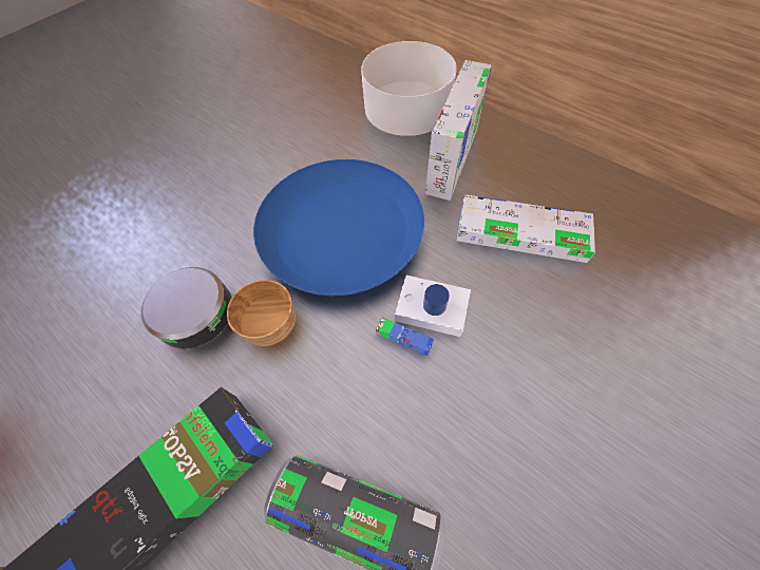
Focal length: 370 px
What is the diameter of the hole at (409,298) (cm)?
1.1
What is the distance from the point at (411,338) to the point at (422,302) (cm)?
4.1
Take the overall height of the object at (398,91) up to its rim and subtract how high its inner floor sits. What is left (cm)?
6.0
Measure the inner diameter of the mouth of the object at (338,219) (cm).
20.2
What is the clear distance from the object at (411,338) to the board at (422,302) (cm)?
0.7
